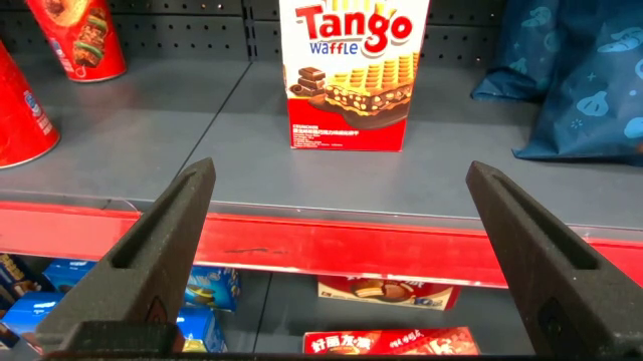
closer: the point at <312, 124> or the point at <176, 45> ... point at <312, 124>
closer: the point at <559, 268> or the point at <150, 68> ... point at <559, 268>
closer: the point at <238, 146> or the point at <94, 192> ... point at <94, 192>
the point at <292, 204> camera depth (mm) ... 251
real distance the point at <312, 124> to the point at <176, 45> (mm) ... 305
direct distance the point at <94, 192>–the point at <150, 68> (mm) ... 265
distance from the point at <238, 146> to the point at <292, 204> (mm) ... 94
